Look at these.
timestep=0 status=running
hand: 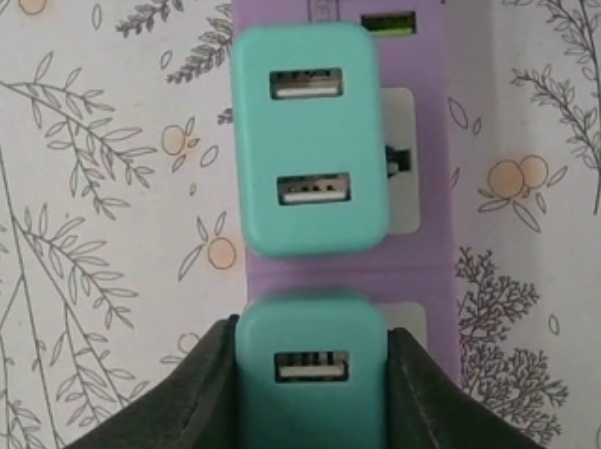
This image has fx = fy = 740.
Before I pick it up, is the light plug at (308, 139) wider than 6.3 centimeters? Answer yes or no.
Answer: No.
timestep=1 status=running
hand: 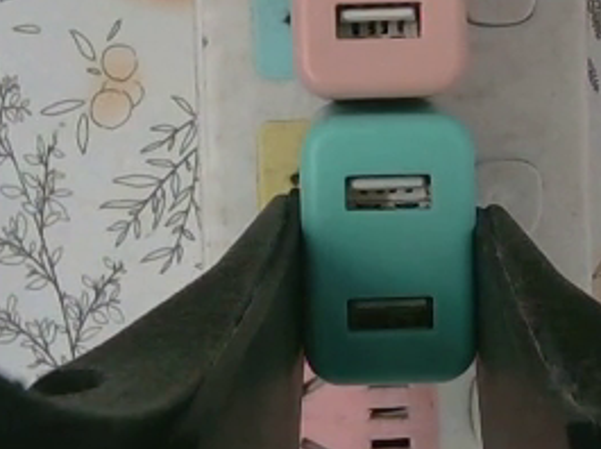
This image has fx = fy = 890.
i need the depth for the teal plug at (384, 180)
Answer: 12.9 centimeters.
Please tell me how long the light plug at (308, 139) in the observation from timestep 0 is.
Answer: 4.1 centimeters.
